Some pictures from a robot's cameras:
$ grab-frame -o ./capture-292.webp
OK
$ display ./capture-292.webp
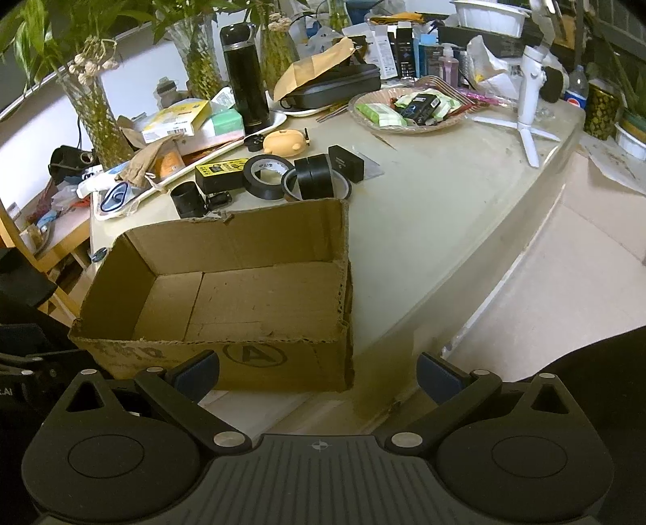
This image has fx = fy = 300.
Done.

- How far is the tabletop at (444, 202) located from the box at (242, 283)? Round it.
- 25 cm
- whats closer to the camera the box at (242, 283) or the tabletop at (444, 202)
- the box
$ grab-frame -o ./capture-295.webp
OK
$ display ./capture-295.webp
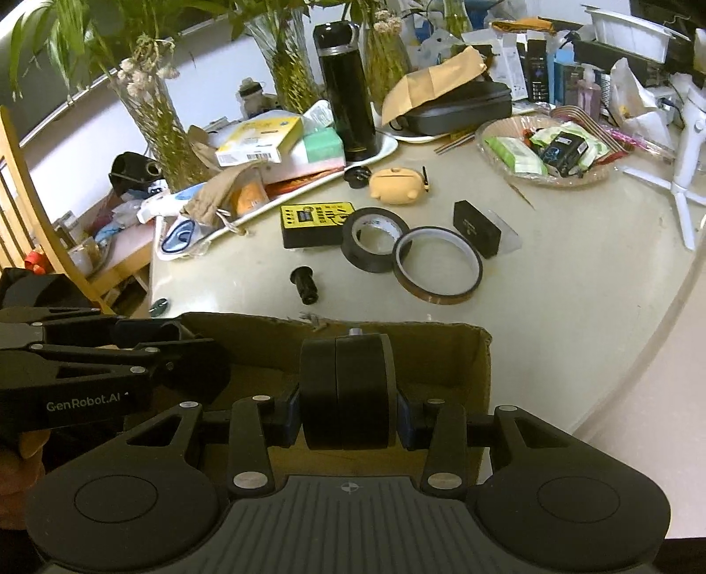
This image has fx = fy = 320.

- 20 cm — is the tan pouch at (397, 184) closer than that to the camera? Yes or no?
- no
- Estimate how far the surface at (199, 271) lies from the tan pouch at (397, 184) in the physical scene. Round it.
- 28 cm
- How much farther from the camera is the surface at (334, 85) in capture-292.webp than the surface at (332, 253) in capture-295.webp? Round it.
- 15 cm
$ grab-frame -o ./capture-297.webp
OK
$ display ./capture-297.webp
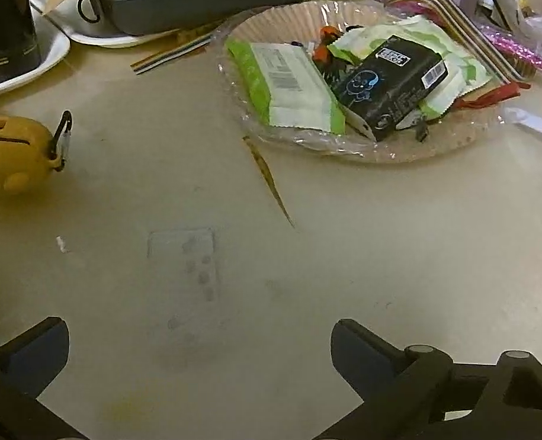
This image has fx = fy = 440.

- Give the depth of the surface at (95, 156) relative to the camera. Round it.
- 27 cm
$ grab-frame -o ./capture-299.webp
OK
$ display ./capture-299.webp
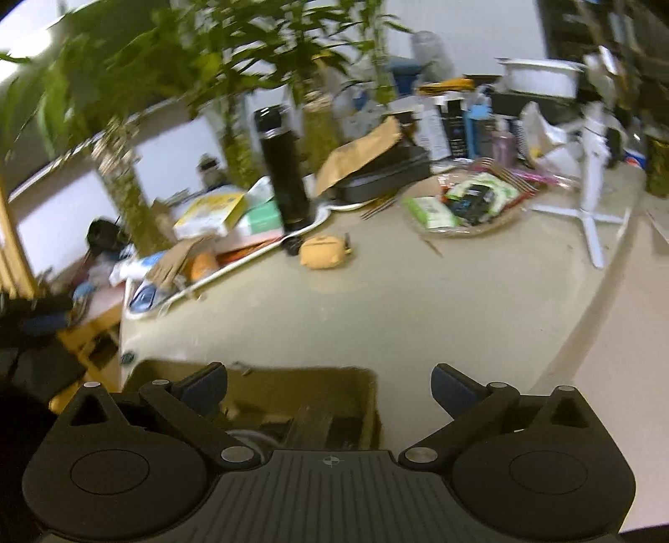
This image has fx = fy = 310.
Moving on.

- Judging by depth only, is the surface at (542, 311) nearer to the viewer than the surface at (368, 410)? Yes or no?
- no
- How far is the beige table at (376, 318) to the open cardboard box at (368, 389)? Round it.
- 16 cm
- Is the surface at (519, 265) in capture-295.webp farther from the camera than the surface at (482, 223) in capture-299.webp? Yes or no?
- no
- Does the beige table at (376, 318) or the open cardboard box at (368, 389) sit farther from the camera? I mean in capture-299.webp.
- the beige table
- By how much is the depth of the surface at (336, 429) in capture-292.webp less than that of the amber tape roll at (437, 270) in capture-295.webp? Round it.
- 9 cm
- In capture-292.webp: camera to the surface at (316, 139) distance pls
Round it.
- 49 cm
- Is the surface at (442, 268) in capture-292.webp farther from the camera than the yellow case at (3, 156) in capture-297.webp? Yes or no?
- yes
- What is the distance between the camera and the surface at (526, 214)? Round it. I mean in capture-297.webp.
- 26 cm
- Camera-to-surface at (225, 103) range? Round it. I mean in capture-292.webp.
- 53 cm
